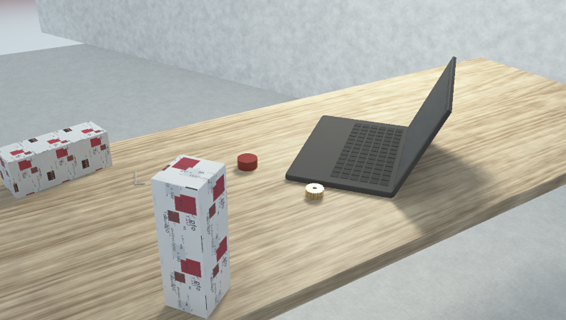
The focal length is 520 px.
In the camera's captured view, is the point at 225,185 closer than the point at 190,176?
No

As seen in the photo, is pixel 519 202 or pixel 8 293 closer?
pixel 8 293

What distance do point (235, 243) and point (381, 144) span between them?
0.443 meters

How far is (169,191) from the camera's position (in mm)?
617

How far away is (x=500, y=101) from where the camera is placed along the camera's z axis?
1.399m

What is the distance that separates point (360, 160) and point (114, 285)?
0.544m

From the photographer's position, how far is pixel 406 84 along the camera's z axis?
1500 millimetres

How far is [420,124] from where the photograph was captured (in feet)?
3.464

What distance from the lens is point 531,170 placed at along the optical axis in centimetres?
107.0

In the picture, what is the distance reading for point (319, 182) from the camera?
995 mm

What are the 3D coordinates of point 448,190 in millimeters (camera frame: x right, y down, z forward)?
(313, 58, 993)

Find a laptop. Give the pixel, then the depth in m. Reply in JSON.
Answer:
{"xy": [373, 147], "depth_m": 1.123}

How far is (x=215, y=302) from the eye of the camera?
28.00 inches

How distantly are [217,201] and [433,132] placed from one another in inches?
16.45

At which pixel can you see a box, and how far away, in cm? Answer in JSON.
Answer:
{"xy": [53, 158], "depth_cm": 96.3}

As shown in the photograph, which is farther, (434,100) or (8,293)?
(434,100)

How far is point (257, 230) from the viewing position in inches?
34.35

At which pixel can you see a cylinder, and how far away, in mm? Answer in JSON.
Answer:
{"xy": [247, 162], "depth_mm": 1038}

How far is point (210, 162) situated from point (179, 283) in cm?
16.8

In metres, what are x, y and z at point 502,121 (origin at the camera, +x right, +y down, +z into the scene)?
(0.537, -0.094, 1.283)
